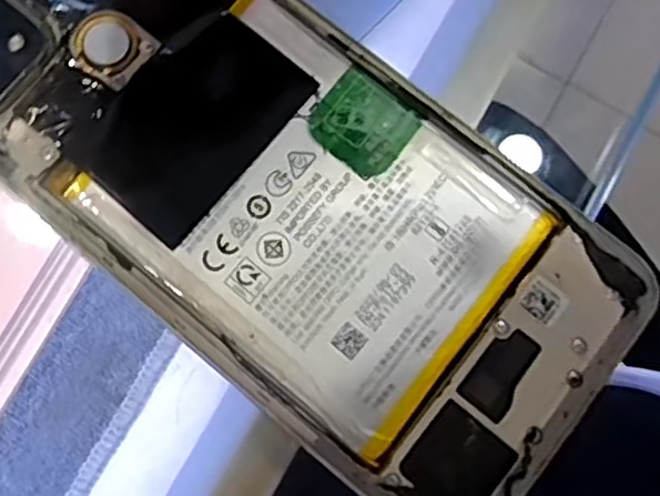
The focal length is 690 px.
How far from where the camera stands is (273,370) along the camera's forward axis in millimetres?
141

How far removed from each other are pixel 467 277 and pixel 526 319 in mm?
14

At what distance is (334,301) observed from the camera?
145mm

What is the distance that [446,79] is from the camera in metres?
0.180

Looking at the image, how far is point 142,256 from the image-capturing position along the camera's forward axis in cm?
13.8

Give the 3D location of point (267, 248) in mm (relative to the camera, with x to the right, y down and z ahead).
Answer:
(-13, 0, 144)

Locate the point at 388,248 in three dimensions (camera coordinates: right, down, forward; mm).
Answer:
(11, 0, 149)

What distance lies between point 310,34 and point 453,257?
57 mm

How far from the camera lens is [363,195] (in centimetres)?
15.0

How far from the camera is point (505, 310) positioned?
153 mm

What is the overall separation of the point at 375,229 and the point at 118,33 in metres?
0.070

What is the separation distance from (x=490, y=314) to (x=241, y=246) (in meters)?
0.053

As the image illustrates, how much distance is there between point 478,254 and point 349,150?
0.034 meters

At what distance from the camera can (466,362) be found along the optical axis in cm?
15.0

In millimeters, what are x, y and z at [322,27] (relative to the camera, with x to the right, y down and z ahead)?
(-2, -49, 155)

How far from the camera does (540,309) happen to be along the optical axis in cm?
15.4

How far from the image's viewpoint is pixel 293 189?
0.147 metres
